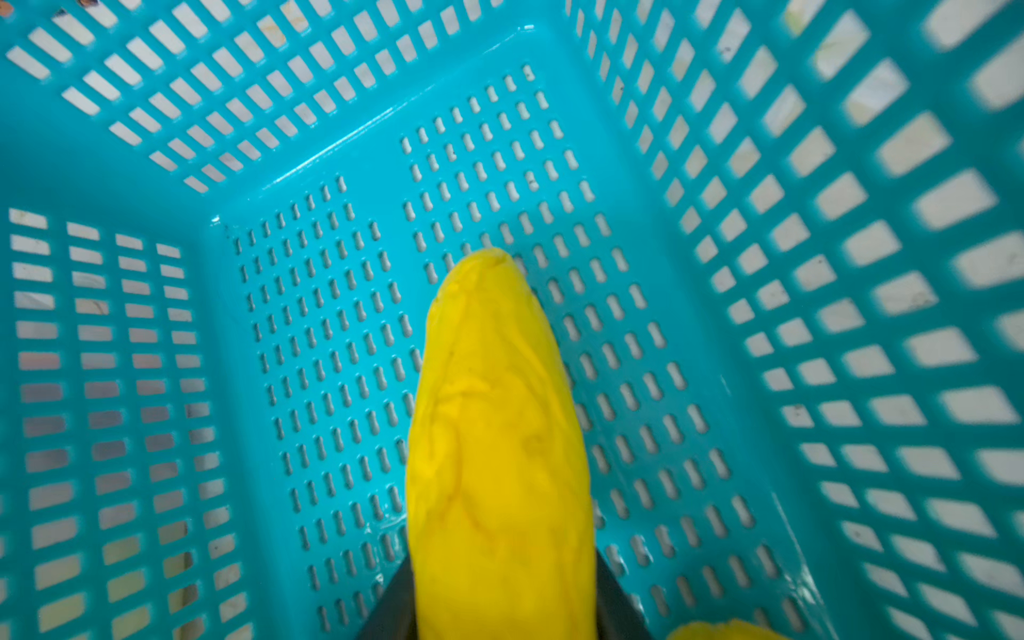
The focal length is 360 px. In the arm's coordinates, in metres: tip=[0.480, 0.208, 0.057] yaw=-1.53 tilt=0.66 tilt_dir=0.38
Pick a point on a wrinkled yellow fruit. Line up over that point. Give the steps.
Wrinkled yellow fruit: at (496, 474)
Where the gripper would land: (497, 544)
Offset right in the picture ≈ 0.008 m
Offset up in the picture ≈ 0.023 m
Picture right, in the arm's axes = (cos(yaw), sin(yaw)) = (cos(-1.53), sin(-1.53)) = (0.041, -0.999)
Picture up, in the arm's axes = (-sin(yaw), cos(yaw)) = (0.999, 0.041)
Move = offset right × picture right + offset up × picture up = 0.008 × (0.041, -0.999) + 0.023 × (0.999, 0.041) = (0.023, -0.007) m
Goal = tip + move = (0.480, 0.208) + (0.023, -0.007) = (0.503, 0.201) m
Distance to move = √(0.023² + (-0.007)²) = 0.024 m
Lined up already (within 0.02 m)? 0.024 ≥ 0.02, so no
